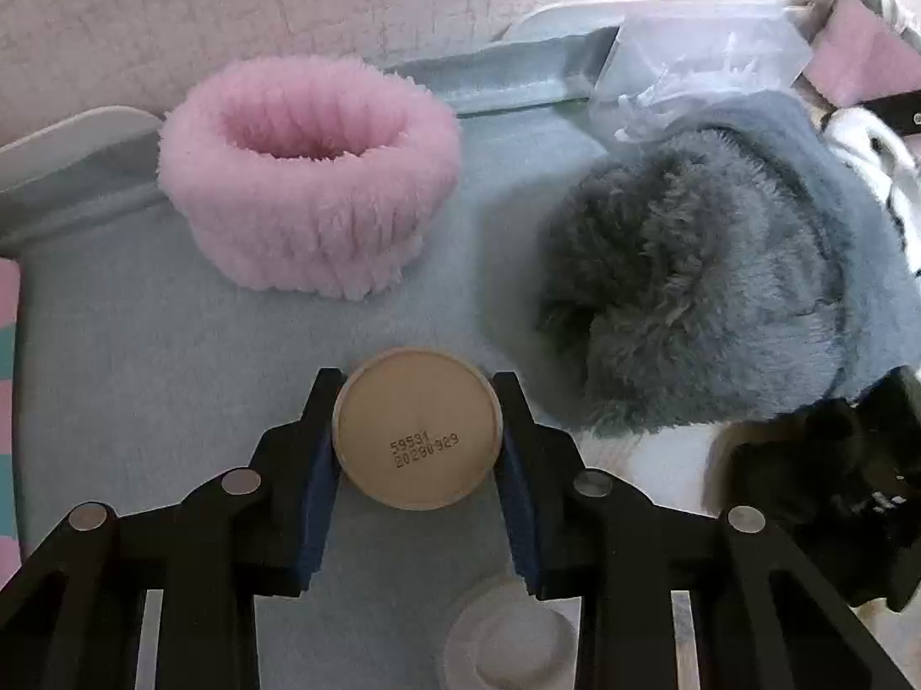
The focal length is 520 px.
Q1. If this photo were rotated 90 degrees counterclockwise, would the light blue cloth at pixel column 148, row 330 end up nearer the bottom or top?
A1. Bottom.

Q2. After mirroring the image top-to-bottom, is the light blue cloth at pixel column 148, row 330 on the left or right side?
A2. Left.

